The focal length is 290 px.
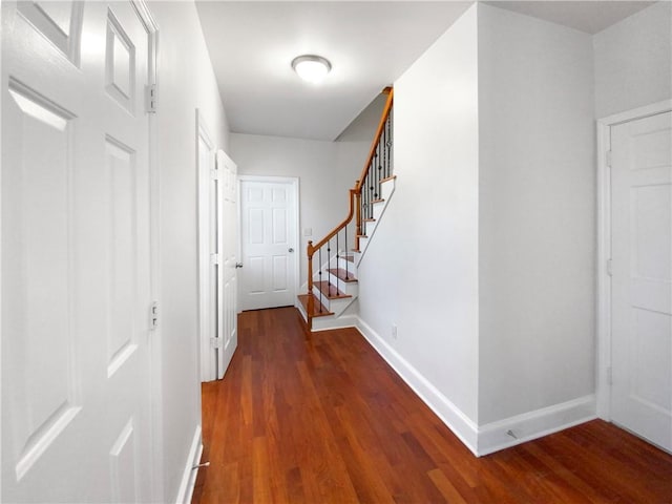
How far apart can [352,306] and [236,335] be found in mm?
1459

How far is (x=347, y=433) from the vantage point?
1.88 meters

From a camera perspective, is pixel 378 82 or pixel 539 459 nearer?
pixel 539 459

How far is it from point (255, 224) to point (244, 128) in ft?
4.48

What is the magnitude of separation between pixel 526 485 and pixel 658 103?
224 cm

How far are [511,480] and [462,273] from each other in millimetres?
1120

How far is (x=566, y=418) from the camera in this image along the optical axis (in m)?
1.94

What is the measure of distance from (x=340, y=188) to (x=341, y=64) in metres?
2.60

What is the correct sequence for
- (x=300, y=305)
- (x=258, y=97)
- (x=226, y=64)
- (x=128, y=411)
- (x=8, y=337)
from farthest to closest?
(x=300, y=305) → (x=258, y=97) → (x=226, y=64) → (x=128, y=411) → (x=8, y=337)

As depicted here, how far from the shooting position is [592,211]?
2.00 m

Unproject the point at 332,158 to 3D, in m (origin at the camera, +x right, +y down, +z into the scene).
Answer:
(-0.06, -1.56, 4.82)

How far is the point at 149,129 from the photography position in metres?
1.05

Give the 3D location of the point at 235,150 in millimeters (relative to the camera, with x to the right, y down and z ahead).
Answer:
(-1495, -1510, 4336)

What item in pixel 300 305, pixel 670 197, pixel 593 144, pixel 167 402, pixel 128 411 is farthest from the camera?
pixel 300 305

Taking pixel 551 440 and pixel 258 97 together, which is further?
pixel 258 97

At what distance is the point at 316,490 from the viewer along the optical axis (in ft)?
4.81

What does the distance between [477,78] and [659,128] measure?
111 cm

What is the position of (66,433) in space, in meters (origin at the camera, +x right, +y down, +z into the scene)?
(-0.54, 0.36, 0.58)

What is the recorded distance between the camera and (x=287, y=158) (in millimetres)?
4590

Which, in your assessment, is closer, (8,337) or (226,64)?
(8,337)

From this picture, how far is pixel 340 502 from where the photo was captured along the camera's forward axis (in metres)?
1.41

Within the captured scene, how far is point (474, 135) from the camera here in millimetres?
1704

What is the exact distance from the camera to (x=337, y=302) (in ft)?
12.3
